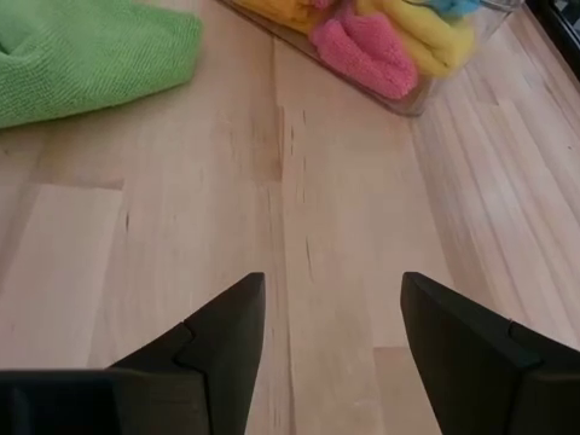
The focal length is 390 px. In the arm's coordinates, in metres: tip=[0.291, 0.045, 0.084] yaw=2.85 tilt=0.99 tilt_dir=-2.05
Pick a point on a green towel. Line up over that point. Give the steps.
Green towel: pixel (28, 61)
Where the gripper would land: (265, 373)
Gap right in the picture ≈ -0.139 m
Gap up in the picture ≈ 0.130 m
Picture right, in the arm's axes = (cos(yaw), sin(yaw)) = (cos(2.85), sin(2.85)) = (-0.958, 0.287)
Picture up, in the arm's axes = (-sin(yaw), cos(yaw)) = (-0.287, -0.958)
Move = gap right · picture right + gap up · picture up = -0.139 · (-0.958, 0.287) + 0.130 · (-0.287, -0.958) = (0.096, -0.164) m
Target = tip + move = (0.291, 0.045) + (0.096, -0.164) = (0.387, -0.119) m
Length of the move = √(0.096² + (-0.164)²) = 0.190 m
Already lined up (within 0.02 m)? 0.190 ≥ 0.02, so no
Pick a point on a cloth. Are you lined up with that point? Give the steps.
Cloth: pixel (355, 40)
Where the gripper would land: (265, 373)
Gap right in the picture ≈ 0.053 m
Gap up in the picture ≈ 0.252 m
Picture right, in the arm's axes = (cos(yaw), sin(yaw)) = (cos(2.85), sin(2.85)) = (-0.958, 0.287)
Picture up, in the arm's axes = (-sin(yaw), cos(yaw)) = (-0.287, -0.958)
Move = gap right · picture right + gap up · picture up = 0.053 · (-0.958, 0.287) + 0.252 · (-0.287, -0.958) = (-0.123, -0.226) m
Target = tip + move = (0.291, 0.045) + (-0.123, -0.226) = (0.168, -0.181) m
Length of the move = √((-0.123)² + (-0.226)²) = 0.257 m
Lined up (within 0.02 m)? 0.257 ≥ 0.02, so no
